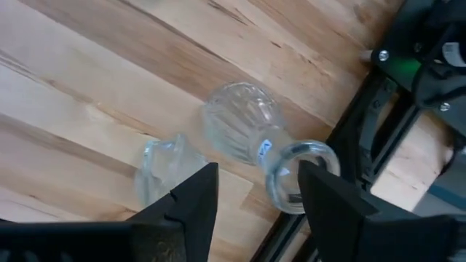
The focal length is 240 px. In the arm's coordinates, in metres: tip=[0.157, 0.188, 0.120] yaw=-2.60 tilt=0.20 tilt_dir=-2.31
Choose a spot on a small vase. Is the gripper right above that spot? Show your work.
Small vase: pixel (173, 160)
Where the gripper would land: (222, 111)
Gap right in the picture ~ -0.051 m
Gap up in the picture ~ -0.048 m
Picture right, in the arm's axes = (cos(yaw), sin(yaw)) = (cos(-2.60), sin(-2.60)) = (-0.857, -0.516)
Picture up, in the arm's axes = (-sin(yaw), cos(yaw)) = (0.516, -0.857)
Move = gap right * picture right + gap up * picture up = -0.051 * (-0.857, -0.516) + (-0.048) * (0.516, -0.857) = (0.019, 0.067) m
Target = tip + move = (0.157, 0.188) + (0.019, 0.067) = (0.176, 0.255) m
Length of the move = sqrt(0.019**2 + 0.067**2) = 0.070 m
Lined up (within 0.02 m)? 0.070 >= 0.02, so no
